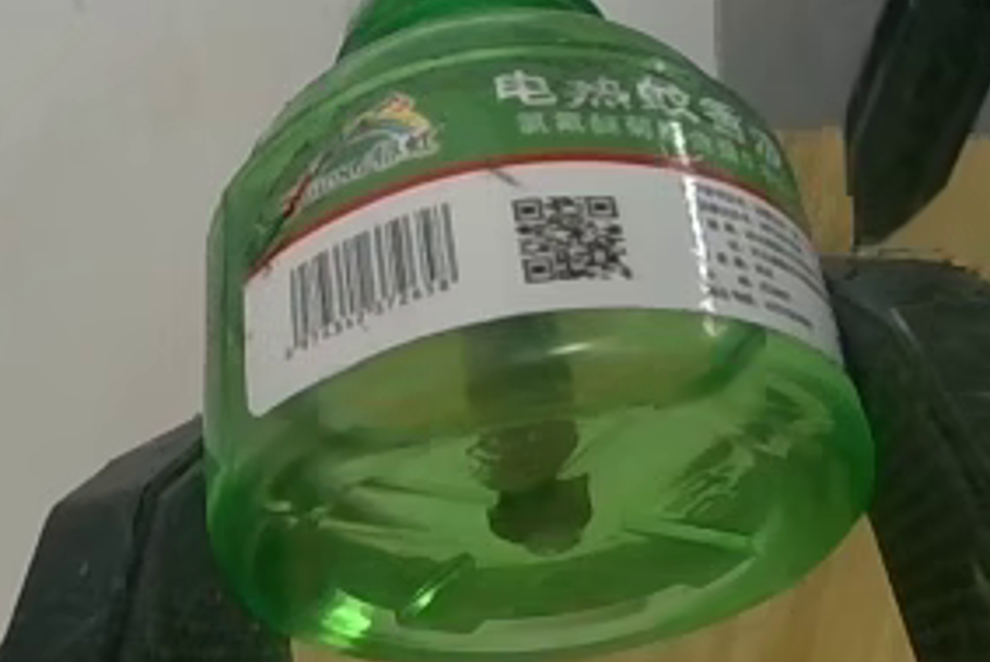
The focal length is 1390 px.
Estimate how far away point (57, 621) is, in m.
0.075
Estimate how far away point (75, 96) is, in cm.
36.3
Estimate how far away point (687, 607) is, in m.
0.097
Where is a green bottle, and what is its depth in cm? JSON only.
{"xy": [536, 411], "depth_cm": 7.8}
